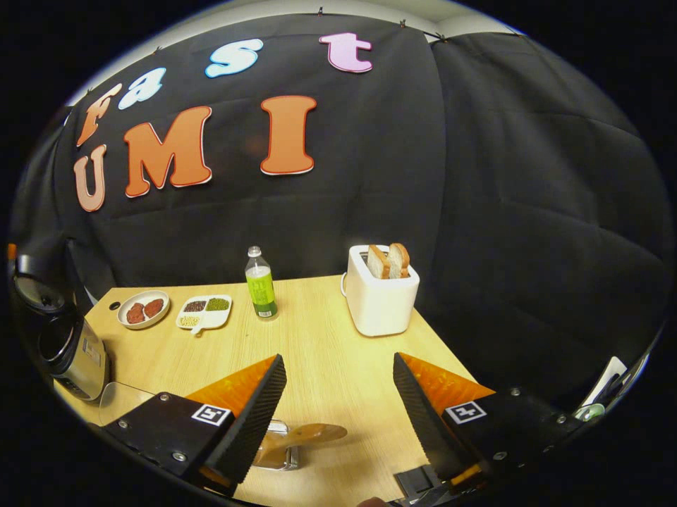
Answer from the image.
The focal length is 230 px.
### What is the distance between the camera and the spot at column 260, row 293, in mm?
around 489 mm

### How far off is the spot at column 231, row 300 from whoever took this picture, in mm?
around 582 mm

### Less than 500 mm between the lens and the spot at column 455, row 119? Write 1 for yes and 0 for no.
0

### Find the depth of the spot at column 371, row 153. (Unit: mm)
around 645 mm

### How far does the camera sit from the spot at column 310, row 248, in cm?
around 74.1 cm

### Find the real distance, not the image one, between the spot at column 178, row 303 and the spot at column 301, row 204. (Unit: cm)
around 53.6 cm

